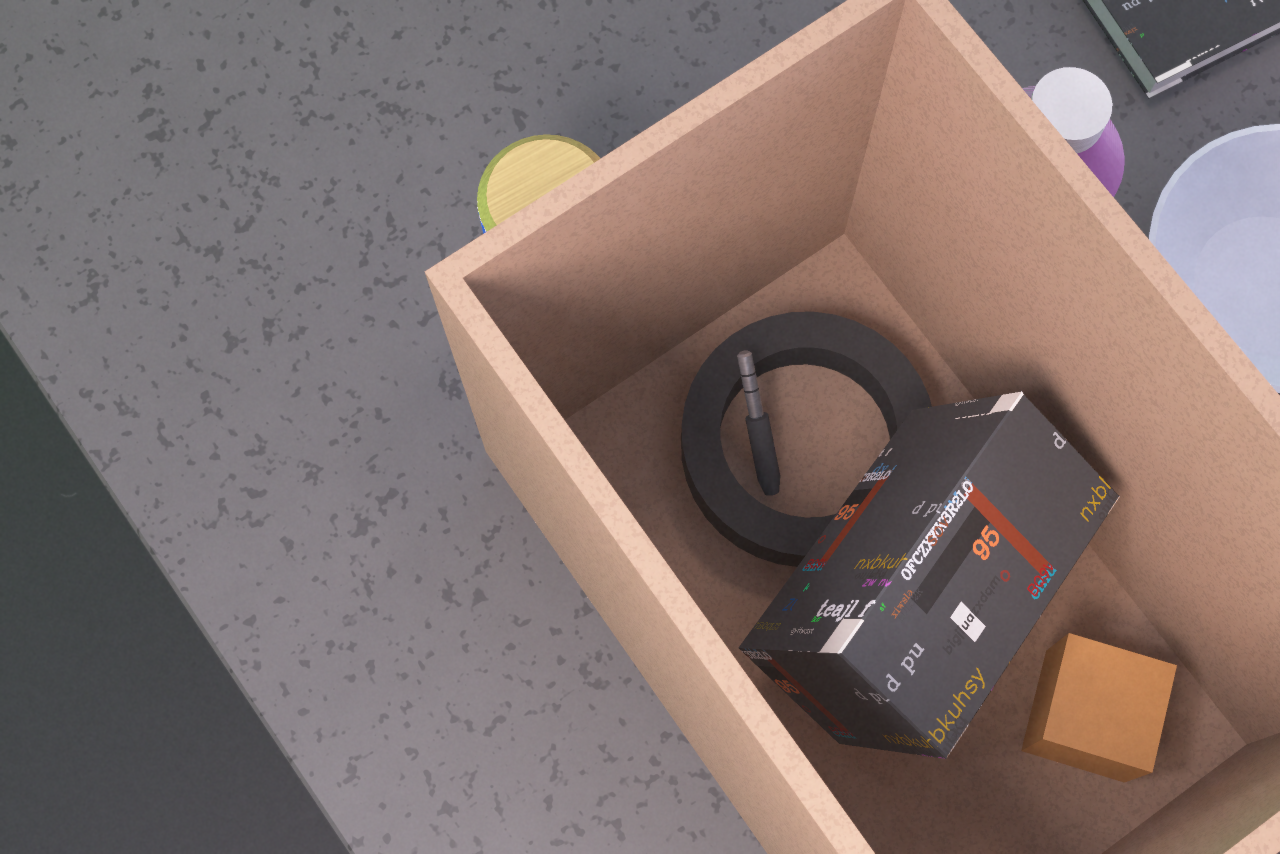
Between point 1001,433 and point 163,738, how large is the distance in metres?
0.940

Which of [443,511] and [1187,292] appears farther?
[443,511]

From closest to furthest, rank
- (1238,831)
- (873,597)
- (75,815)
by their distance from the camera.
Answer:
(1238,831) → (873,597) → (75,815)

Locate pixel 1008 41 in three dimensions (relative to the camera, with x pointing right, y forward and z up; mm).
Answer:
(175, 853, 183)

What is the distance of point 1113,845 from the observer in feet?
2.438

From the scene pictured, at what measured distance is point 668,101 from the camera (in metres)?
0.846

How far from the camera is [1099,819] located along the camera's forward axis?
749 mm

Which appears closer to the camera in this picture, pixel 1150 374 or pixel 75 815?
pixel 1150 374

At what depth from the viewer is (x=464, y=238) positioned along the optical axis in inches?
32.58

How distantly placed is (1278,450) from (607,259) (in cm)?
24.1

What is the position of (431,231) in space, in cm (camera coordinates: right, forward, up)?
(-9.6, 82.9, 9.0)

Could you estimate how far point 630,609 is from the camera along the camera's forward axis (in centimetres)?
64.9

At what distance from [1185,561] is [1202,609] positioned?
0.027 m

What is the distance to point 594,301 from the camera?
27.10 inches

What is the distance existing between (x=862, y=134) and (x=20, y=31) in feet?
1.364

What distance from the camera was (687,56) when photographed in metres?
0.853

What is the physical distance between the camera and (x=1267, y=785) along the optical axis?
1.981 ft

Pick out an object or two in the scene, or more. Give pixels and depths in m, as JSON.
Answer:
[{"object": "box", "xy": [932, 575], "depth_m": 0.652}]
